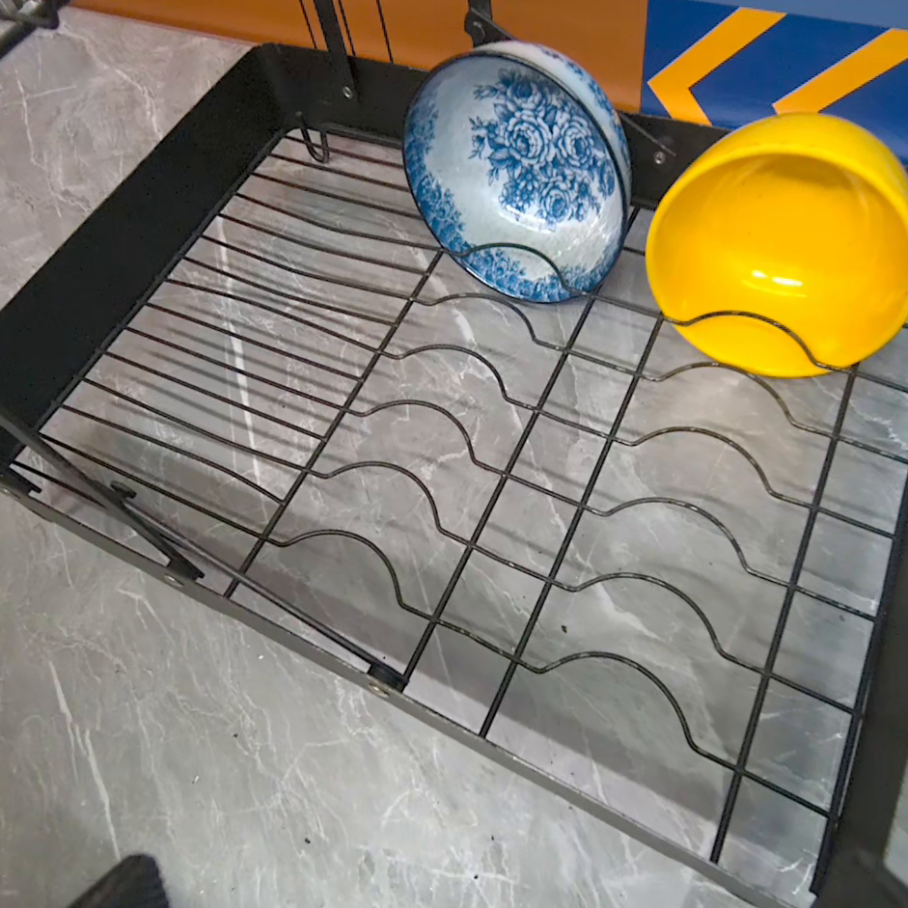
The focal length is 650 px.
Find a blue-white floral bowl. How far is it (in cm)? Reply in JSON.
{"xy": [512, 163], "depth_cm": 34.6}
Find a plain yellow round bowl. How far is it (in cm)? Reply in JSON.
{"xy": [789, 215], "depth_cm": 28.9}
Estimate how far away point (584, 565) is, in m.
0.294
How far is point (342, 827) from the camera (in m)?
0.261
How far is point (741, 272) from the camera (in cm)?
31.1
